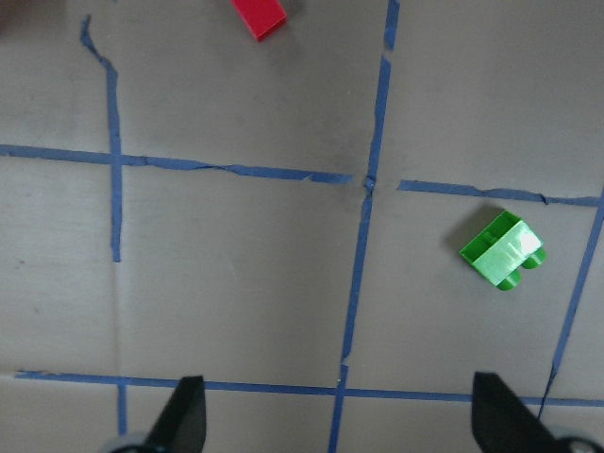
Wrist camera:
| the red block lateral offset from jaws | left: 4.6 centimetres |
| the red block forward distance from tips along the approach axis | 21.7 centimetres |
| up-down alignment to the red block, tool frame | up: 20.4 centimetres |
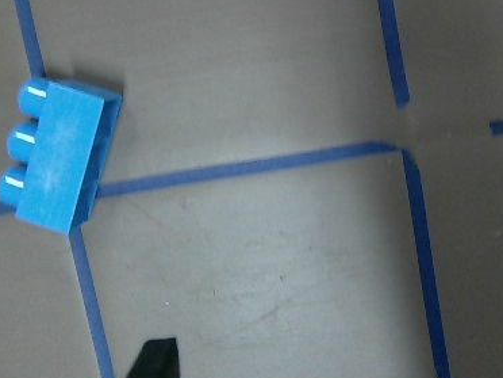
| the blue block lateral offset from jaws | left: 18.2 centimetres |
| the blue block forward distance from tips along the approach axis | 24.0 centimetres |
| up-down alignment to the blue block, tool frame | up: 1.3 centimetres |
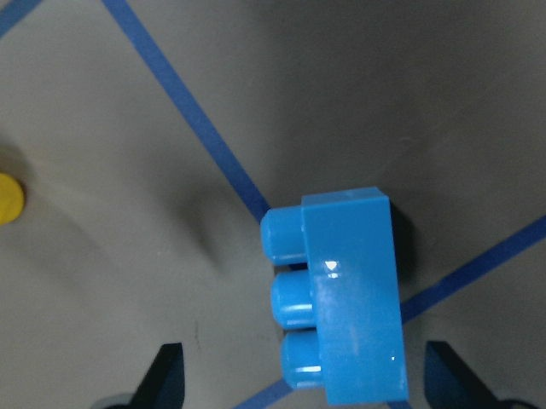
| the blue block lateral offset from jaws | right: 1.5 centimetres |
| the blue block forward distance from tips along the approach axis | 1.7 centimetres |
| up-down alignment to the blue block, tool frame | up: 1.1 centimetres |
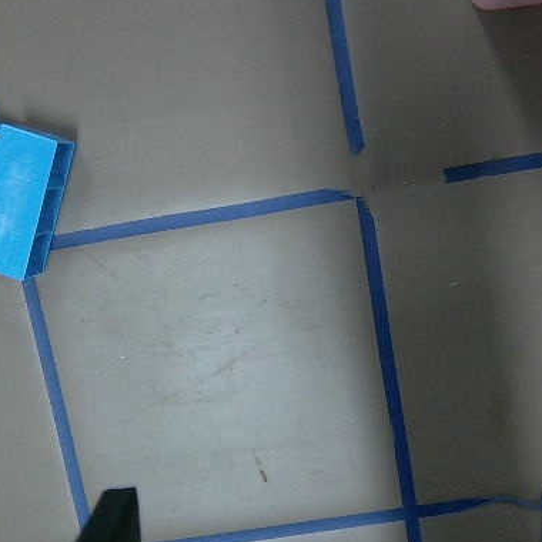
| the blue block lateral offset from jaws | left: 18.9 centimetres |
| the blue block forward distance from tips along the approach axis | 26.8 centimetres |
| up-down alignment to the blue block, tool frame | up: 6.8 centimetres |
